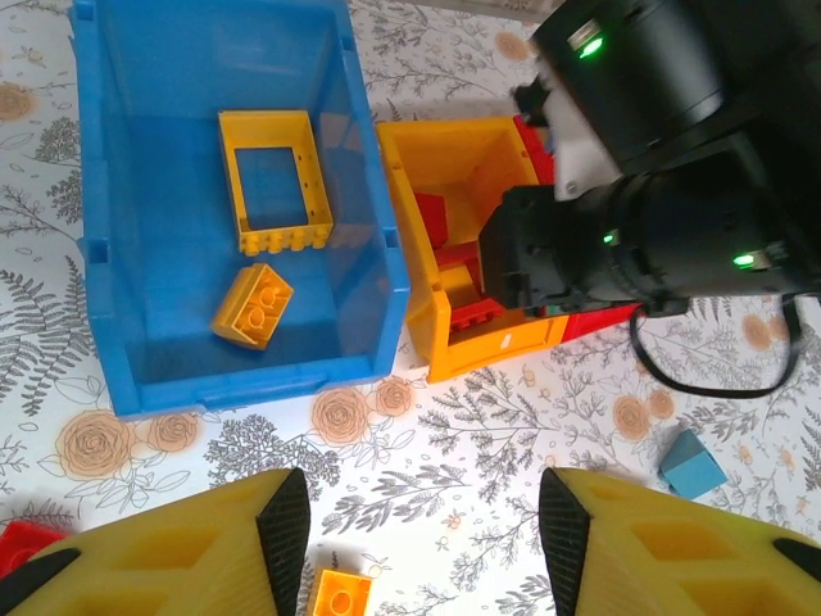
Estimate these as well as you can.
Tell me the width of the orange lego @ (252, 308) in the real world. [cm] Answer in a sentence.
The span of the orange lego @ (252, 308) from edge to edge is 3.7cm.
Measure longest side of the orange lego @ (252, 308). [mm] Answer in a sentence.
Tip to tip, the orange lego @ (252, 308) measures about 53mm.
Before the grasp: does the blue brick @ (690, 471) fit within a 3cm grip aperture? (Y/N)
N
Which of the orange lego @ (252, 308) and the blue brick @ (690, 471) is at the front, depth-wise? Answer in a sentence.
Of the orange lego @ (252, 308) and the blue brick @ (690, 471), nearest the camera position is the orange lego.
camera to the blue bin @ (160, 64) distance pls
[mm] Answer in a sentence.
The depth of the blue bin @ (160, 64) is 322mm.
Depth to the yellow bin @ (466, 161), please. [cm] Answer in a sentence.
The depth of the yellow bin @ (466, 161) is 41.3cm.
